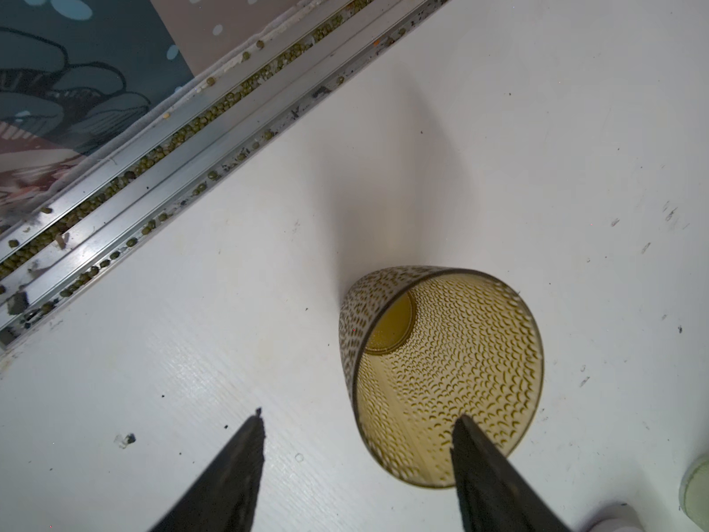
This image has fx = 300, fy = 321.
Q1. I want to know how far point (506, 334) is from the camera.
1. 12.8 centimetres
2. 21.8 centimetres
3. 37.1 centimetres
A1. 1

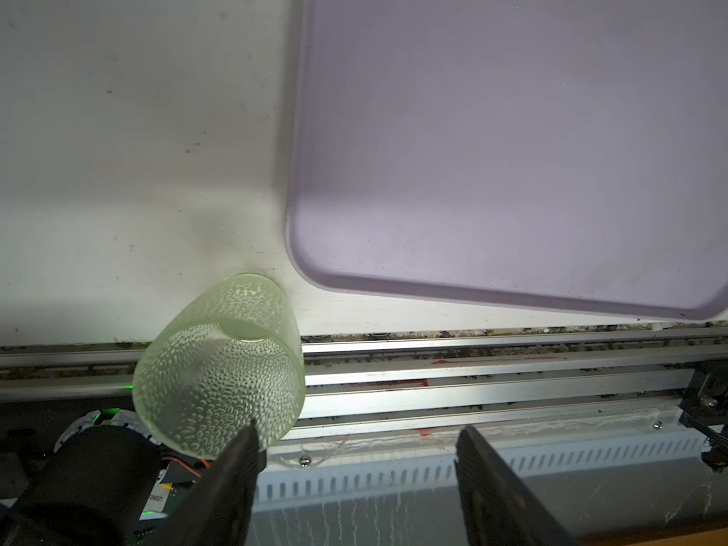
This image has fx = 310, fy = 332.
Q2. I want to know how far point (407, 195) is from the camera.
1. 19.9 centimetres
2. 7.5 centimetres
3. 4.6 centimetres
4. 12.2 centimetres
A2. 1

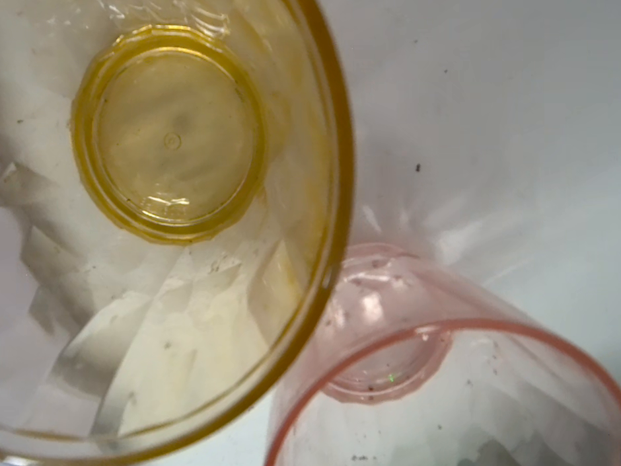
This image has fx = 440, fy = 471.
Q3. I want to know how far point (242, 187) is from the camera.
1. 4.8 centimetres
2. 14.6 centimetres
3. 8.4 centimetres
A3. 2

